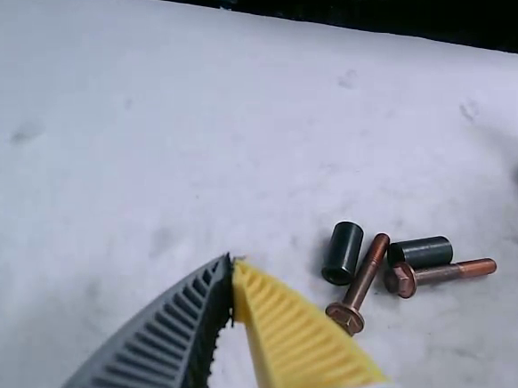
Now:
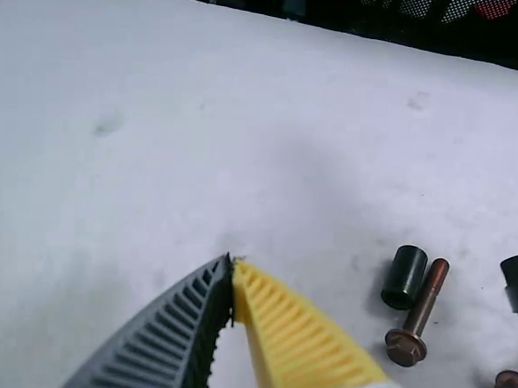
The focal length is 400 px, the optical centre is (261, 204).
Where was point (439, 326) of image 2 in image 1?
[378, 295]
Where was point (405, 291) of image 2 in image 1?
[343, 267]
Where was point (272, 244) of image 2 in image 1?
[210, 235]
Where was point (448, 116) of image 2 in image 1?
[378, 92]
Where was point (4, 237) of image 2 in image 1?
out of view
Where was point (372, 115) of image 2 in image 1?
[305, 97]
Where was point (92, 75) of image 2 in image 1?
[8, 80]
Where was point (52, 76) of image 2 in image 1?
out of view
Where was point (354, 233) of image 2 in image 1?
[292, 215]
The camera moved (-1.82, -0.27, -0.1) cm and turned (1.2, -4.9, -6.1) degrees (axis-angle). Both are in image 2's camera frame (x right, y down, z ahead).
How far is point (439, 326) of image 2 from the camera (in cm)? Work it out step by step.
Match in image 1: (378, 295)
Lens distortion: small
Corrected for the turn = (378, 295) rotated by (-1.2, 4.9, 6.1) degrees = (406, 321)
Shift in x = 406 - 439 = -33 px
Pixels from centre = 406 - 261 = 145 px
Depth = (focal length × move right - pixels from centre × move ahead) / shift = (400 × (-1.82) - 145 × (-0.1)) / (-33) = (-728 - (-14.5)) / (-33) = -713.5 / (-33) = 21.6 cm
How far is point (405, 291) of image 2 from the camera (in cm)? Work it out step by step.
Match in image 1: (343, 267)
Lens distortion: small
Corrected for the turn = (343, 267) rotated by (-1.2, 4.9, 6.1) degrees = (372, 287)
Shift in x = 372 - 405 = -33 px
Pixels from centre = 372 - 261 = 111 px
Depth = (focal length × move right - pixels from centre × move ahead) / shift = (400 × (-1.82) - 111 × (-0.1)) / (-33) = (-728 - (-11.1)) / (-33) = -716.9 / (-33) = 21.7 cm
